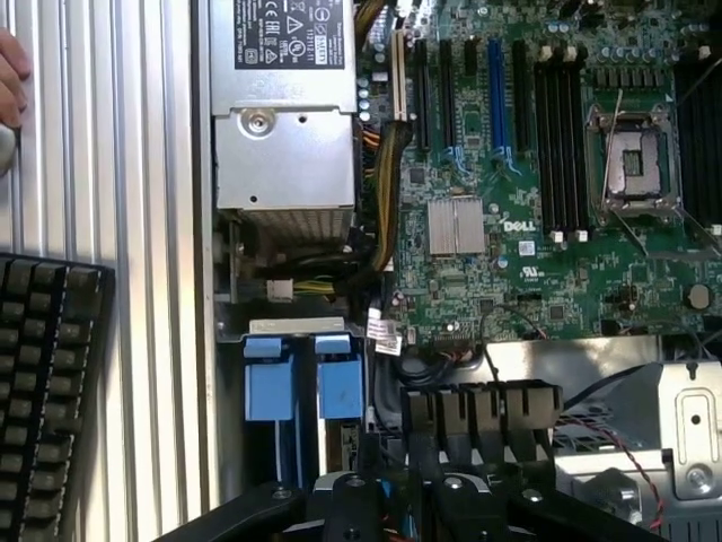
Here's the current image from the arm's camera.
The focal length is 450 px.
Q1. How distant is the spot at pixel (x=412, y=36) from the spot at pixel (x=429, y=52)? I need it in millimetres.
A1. 18 mm

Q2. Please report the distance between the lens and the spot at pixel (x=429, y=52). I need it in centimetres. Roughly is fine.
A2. 36 cm

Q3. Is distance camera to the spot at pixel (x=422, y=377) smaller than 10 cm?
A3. no

